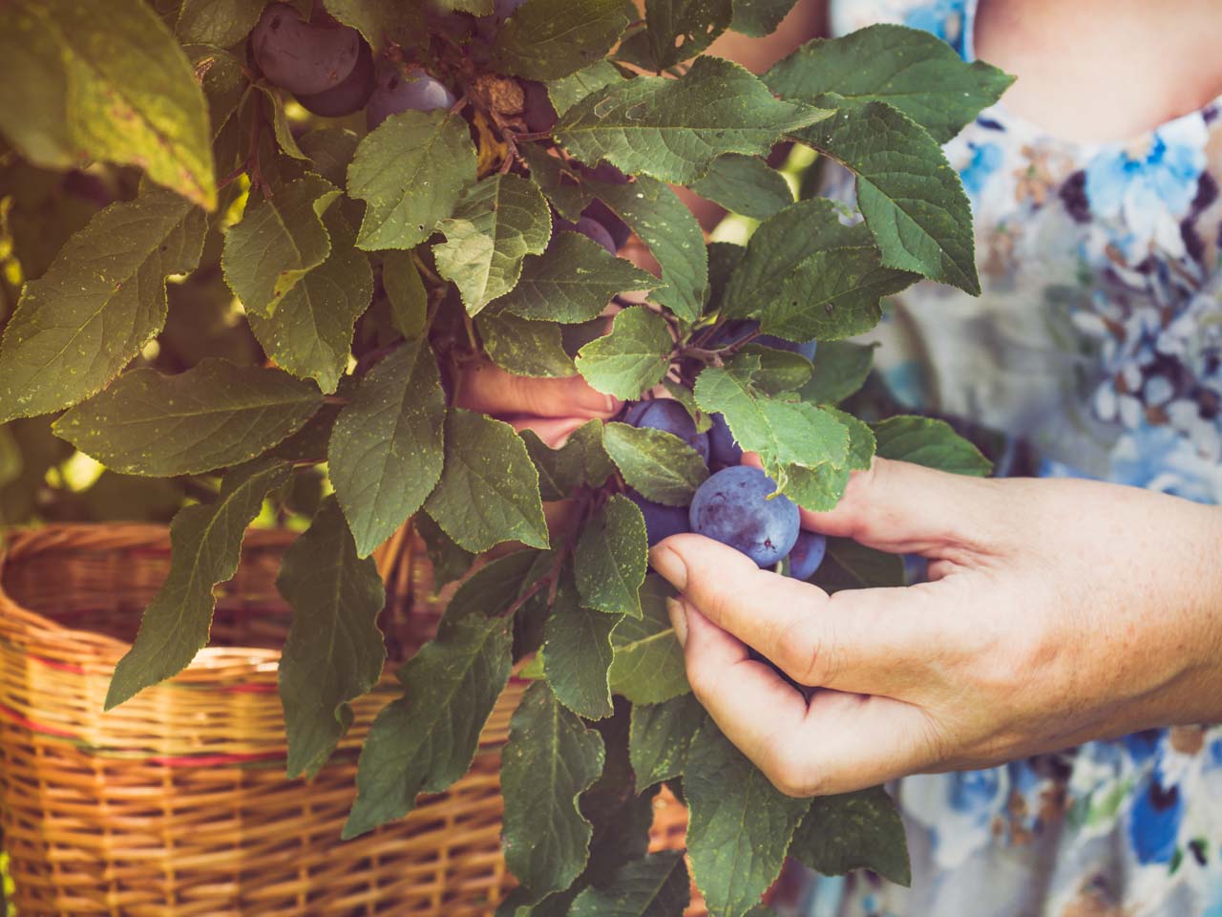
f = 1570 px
The ripe purple plum near (746,514) has a depth from the camera of 0.418 metres.
The object referred to as the green leaf near (439,703) is roughly 0.092 metres long.
